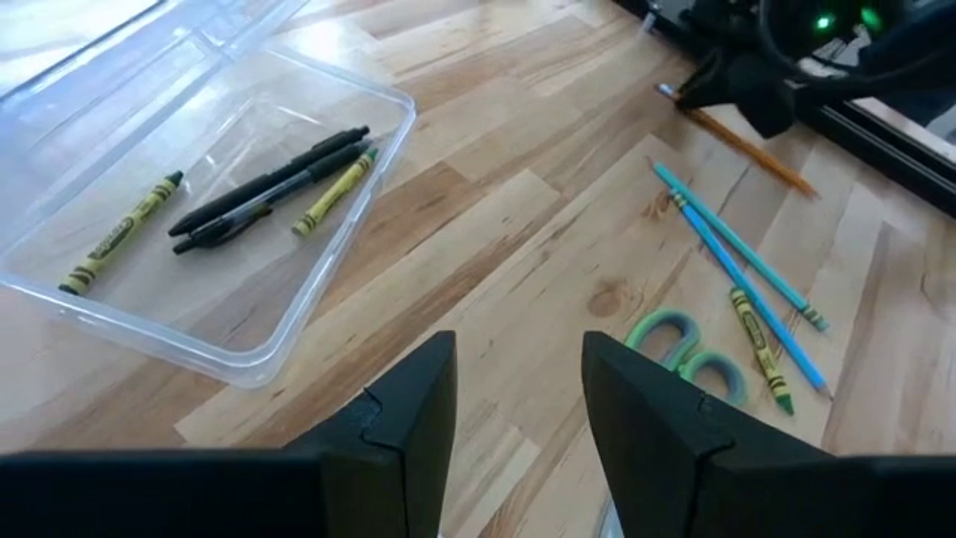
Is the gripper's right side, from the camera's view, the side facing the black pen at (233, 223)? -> no
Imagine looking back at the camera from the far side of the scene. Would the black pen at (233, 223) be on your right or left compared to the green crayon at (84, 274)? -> left
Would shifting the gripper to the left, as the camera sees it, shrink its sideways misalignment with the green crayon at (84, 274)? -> yes
